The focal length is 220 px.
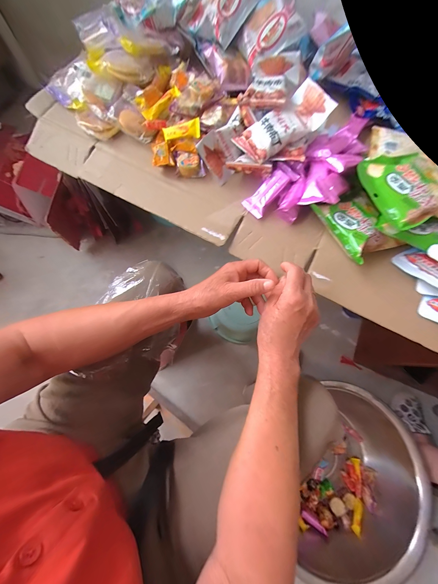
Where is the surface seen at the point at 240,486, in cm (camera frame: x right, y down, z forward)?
(2.4, 21.0, 23.3)

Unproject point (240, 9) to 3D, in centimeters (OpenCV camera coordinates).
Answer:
(4.2, -54.3, 41.5)

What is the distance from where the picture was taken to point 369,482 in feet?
2.117

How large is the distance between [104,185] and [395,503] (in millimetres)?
1064

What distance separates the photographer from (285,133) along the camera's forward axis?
13.37 inches

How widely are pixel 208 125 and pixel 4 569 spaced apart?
57.3cm

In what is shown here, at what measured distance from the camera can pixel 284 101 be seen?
0.338 metres

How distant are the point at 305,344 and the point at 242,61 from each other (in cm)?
78.6

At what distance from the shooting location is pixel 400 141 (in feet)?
1.219

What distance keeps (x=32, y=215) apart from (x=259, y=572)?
1096 mm

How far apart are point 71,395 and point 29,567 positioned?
7.69 inches

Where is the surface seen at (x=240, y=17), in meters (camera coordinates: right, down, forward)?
(0.041, -0.529, 0.416)

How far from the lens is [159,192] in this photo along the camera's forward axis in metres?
0.420

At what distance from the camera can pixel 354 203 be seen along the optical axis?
358 mm

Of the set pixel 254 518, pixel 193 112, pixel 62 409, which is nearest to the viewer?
pixel 254 518

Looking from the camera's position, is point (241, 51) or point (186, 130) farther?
point (241, 51)

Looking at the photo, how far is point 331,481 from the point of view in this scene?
2.179 feet

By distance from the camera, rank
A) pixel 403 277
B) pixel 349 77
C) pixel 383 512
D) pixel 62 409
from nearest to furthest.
pixel 62 409
pixel 403 277
pixel 349 77
pixel 383 512

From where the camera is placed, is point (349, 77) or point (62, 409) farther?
point (349, 77)

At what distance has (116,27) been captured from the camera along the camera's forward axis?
0.449m

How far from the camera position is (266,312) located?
0.955ft

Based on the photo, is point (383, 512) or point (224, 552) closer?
point (224, 552)

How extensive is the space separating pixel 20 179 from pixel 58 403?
698 mm
